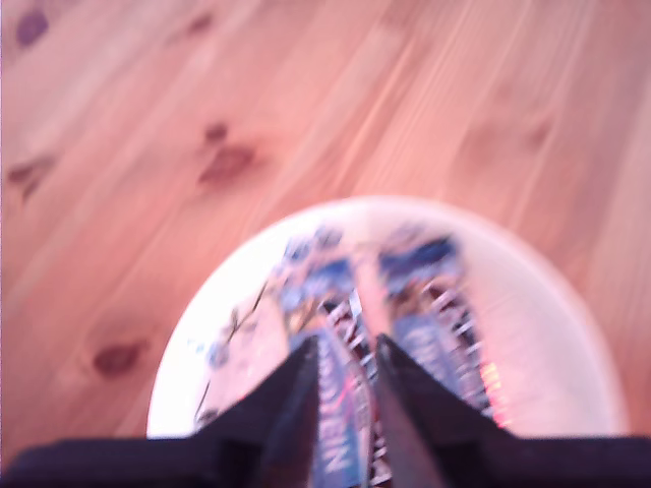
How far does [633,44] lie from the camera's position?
361 mm

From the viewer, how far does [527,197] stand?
315 millimetres

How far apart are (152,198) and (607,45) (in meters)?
0.383

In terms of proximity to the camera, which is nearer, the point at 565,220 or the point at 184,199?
the point at 565,220

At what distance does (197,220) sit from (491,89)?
25.2 centimetres

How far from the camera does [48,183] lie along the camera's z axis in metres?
0.393

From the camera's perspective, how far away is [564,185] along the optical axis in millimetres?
316

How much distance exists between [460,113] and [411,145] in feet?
0.156

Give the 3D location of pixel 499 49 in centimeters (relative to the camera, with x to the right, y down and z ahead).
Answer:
(13.9, -16.6, 38.4)

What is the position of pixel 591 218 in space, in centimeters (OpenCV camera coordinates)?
(16.9, -2.1, 30.2)

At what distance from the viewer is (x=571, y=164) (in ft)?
1.058

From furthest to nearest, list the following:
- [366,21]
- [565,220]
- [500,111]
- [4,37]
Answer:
1. [4,37]
2. [366,21]
3. [500,111]
4. [565,220]

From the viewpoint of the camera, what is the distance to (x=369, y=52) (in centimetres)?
41.0

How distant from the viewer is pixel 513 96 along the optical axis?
35.9cm

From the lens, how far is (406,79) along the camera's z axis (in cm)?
38.6

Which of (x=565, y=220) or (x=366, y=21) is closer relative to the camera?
(x=565, y=220)

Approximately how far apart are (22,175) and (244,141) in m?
0.197

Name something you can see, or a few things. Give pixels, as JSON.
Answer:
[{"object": "plate", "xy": [571, 346]}]
